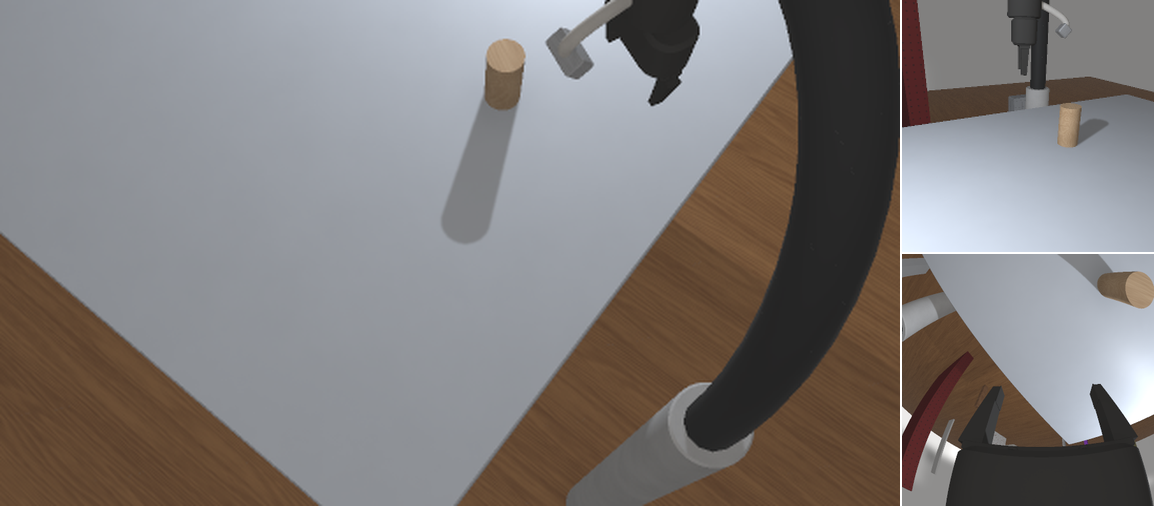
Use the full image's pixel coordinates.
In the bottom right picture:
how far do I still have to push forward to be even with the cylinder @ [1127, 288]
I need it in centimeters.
~5 centimeters
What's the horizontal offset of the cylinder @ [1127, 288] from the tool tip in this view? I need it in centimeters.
Right: 9 centimeters
